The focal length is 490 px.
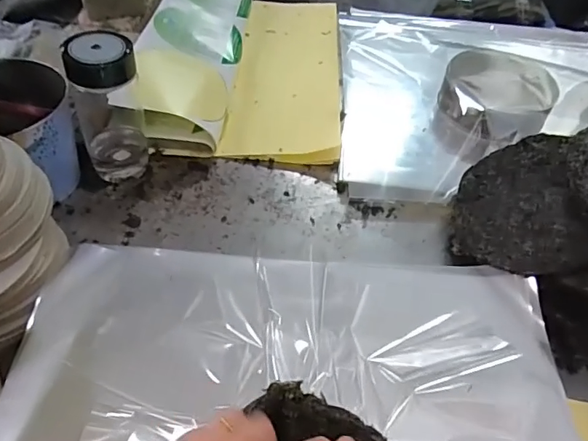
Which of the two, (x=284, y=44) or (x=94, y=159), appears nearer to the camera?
(x=94, y=159)

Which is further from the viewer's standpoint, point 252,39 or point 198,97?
point 252,39

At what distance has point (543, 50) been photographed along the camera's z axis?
35.44 inches

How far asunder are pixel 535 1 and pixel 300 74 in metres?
1.00

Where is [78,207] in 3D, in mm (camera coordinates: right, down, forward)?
(-276, -17, 638)

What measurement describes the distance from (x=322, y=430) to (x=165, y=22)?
68.9 centimetres

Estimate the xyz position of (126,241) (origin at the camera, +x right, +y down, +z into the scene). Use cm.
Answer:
(-20.6, 2.5, 61.1)

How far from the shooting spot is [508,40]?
3.030ft

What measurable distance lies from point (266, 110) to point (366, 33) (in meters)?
0.30

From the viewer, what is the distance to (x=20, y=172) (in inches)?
18.00

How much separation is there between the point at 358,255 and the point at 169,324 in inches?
9.61

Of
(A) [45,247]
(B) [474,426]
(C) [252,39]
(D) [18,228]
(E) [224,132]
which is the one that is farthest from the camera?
(C) [252,39]

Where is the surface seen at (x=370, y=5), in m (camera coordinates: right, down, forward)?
(0.242, -0.678, 1.513)

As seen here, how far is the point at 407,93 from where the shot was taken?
0.81m

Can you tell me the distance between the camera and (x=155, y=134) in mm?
669

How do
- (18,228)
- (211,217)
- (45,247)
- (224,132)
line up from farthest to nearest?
(224,132) > (211,217) > (45,247) > (18,228)

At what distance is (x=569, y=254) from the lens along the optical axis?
51.6 centimetres

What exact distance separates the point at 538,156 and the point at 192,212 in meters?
0.44

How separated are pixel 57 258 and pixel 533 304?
51.2 cm

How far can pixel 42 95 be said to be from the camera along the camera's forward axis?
685 millimetres

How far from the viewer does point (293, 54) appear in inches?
35.00

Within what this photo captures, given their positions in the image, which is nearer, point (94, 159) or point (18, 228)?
point (18, 228)

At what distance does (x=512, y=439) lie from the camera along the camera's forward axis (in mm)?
398
